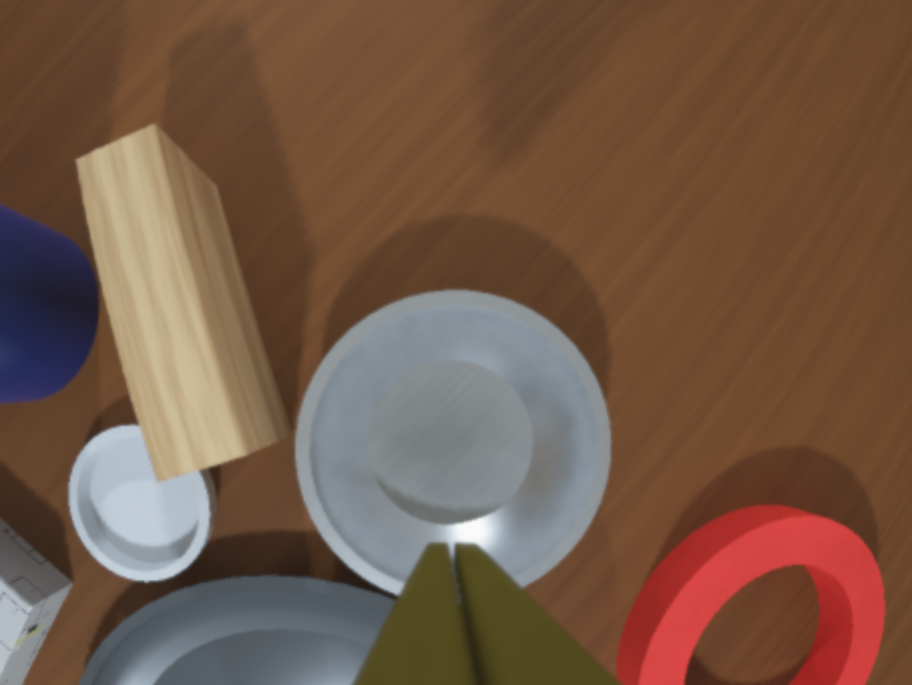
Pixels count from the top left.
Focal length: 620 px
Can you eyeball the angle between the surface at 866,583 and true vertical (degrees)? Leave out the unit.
90
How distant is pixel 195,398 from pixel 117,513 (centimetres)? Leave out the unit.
9
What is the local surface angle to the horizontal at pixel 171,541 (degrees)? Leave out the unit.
0
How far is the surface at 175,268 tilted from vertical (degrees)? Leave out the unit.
89
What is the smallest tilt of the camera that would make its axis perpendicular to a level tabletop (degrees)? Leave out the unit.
6
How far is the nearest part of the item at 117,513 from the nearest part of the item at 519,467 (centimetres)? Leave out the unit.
4
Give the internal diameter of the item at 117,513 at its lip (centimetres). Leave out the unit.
5
